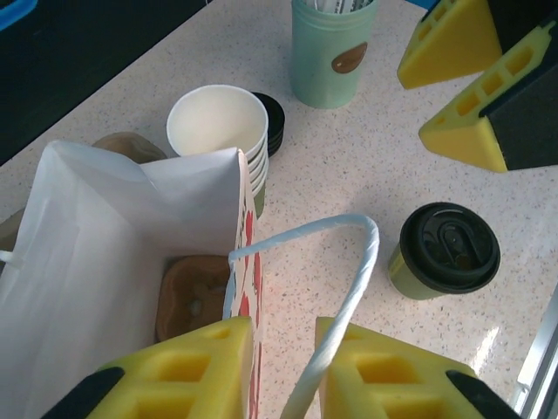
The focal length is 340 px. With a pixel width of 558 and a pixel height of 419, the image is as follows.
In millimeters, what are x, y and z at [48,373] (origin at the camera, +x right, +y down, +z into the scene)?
(-133, 94, 193)

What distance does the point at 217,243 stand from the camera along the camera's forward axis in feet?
1.034

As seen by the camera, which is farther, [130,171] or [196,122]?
[196,122]

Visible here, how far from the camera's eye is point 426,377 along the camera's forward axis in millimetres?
60

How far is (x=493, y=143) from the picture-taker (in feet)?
0.467

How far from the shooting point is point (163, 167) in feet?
0.601

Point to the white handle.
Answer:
(360,285)

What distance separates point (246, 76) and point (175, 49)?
145mm

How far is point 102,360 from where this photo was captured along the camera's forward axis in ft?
0.815

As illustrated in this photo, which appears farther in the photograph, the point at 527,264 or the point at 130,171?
the point at 527,264

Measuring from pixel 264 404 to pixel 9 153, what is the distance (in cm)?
50.2

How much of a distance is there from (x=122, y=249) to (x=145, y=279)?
6.5cm

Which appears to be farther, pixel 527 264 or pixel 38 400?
pixel 527 264

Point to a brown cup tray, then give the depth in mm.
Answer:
[196, 298], 390 mm

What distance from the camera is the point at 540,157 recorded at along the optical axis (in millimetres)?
144

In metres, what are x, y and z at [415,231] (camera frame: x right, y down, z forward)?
(0.126, 0.021, 0.312)

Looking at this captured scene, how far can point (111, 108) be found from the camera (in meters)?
0.538

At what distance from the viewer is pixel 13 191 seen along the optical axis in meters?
0.476

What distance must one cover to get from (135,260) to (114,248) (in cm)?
4.4
